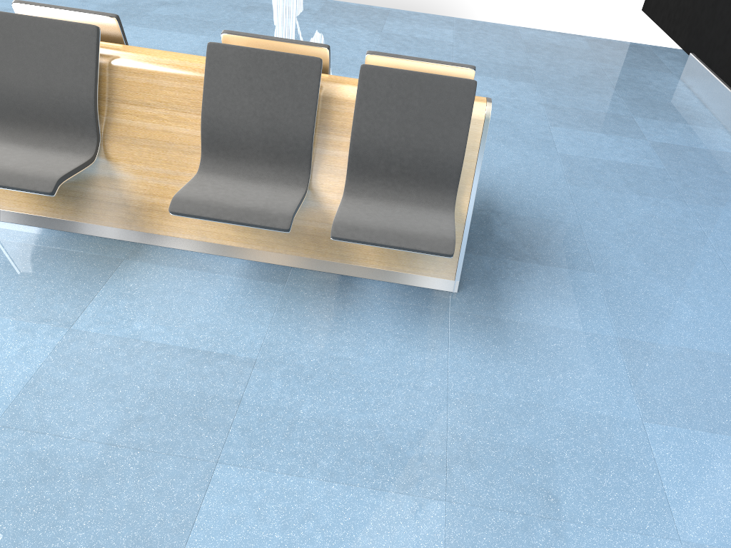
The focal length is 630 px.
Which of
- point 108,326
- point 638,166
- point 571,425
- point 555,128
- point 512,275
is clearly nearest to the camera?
point 571,425

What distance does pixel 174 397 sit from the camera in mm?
2227

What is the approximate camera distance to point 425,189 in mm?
2770

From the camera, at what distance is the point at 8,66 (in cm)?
274

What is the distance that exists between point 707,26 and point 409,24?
3127mm

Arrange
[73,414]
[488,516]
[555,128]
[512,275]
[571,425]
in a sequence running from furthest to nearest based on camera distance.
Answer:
[555,128], [512,275], [571,425], [73,414], [488,516]

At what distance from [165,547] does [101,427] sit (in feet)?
1.68

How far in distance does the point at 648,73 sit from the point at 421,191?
4.61m

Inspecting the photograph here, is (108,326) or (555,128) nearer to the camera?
(108,326)

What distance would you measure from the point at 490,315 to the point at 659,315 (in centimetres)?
83

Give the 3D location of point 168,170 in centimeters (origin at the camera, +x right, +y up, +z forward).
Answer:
(-90, 47, 287)

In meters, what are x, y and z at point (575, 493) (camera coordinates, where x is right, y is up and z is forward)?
(0.69, -0.72, 2.08)

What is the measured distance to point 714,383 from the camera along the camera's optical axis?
2593mm

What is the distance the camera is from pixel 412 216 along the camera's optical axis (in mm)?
2656

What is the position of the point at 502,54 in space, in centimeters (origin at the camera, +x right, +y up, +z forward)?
(135, 216, 623)

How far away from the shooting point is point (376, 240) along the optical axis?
8.14 feet

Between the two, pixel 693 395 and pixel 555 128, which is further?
pixel 555 128

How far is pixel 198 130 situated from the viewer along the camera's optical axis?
2.82 meters

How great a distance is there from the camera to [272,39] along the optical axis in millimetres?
2804

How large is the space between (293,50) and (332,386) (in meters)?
1.51

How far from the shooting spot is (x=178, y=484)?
1.95 m

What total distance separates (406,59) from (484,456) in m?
1.70

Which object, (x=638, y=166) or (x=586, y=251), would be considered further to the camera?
(x=638, y=166)
